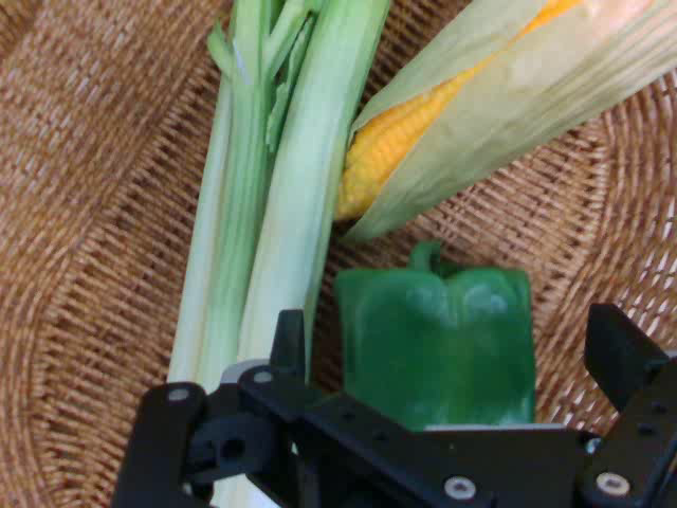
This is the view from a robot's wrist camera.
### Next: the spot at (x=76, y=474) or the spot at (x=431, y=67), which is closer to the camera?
the spot at (x=431, y=67)

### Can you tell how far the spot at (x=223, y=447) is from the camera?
about 0.130 m

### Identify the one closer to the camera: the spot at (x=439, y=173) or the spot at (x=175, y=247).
the spot at (x=439, y=173)

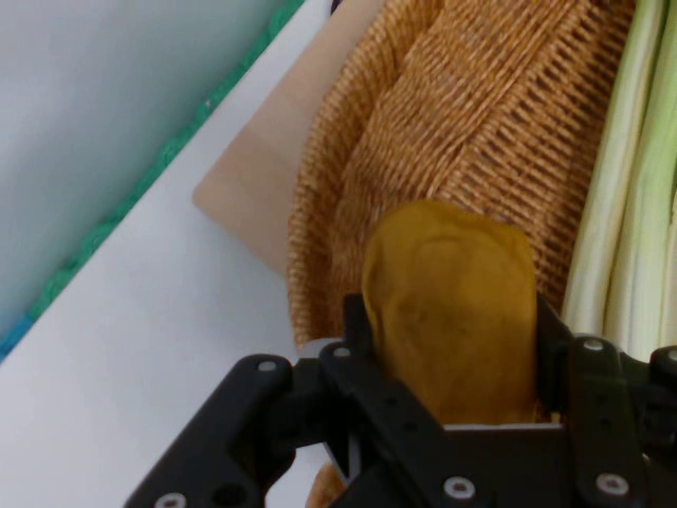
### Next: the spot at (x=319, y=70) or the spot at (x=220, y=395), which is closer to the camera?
the spot at (x=220, y=395)

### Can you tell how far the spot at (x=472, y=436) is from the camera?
about 0.116 m

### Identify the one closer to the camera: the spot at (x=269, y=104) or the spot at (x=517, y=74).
the spot at (x=517, y=74)

